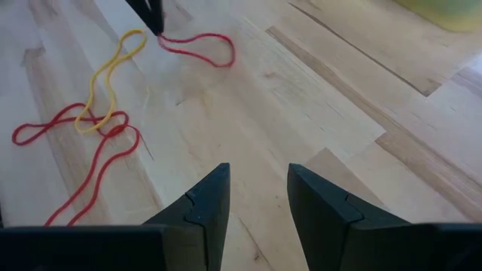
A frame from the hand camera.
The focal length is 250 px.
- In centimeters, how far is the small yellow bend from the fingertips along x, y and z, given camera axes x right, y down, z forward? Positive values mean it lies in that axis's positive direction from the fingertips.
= (-15.8, -10.6, 18.1)
